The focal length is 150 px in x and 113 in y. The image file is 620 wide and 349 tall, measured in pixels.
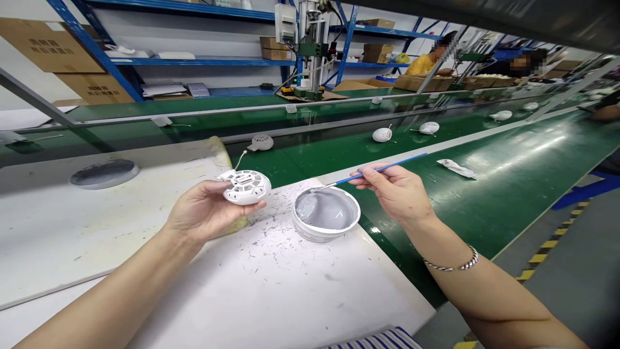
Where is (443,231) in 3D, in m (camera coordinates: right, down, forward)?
(0.167, 0.092, 0.183)

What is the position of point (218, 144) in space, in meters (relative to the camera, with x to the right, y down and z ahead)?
(-0.253, -0.115, 0.440)

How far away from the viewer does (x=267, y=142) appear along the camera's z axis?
1.524 feet

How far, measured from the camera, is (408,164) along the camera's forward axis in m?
0.46

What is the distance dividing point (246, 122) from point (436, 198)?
2.07m

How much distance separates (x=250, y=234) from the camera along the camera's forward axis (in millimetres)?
269

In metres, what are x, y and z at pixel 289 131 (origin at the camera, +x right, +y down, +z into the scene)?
(-0.062, -0.229, 0.605)

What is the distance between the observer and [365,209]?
0.33 m

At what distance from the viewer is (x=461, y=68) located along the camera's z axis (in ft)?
4.32

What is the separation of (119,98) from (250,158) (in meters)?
2.07

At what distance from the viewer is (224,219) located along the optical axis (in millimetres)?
197

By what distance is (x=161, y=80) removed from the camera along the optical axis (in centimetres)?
182.2

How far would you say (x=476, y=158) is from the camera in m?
0.52

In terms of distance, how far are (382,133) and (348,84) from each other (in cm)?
155.6

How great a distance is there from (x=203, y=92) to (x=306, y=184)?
2310mm

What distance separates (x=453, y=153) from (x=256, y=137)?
2.199 feet

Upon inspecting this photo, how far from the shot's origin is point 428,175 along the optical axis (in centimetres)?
43.2
